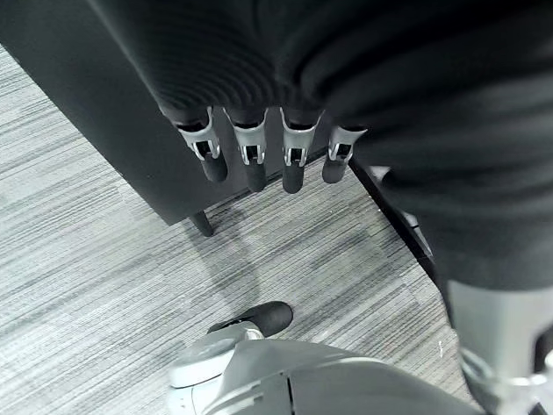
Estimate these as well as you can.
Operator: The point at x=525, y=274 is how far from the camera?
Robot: 60 mm
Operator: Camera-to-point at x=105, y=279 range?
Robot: 544 mm
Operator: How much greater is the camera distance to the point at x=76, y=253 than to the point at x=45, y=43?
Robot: 365 mm
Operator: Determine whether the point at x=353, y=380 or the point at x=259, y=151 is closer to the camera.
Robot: the point at x=353, y=380
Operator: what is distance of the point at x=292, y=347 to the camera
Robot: 166 mm
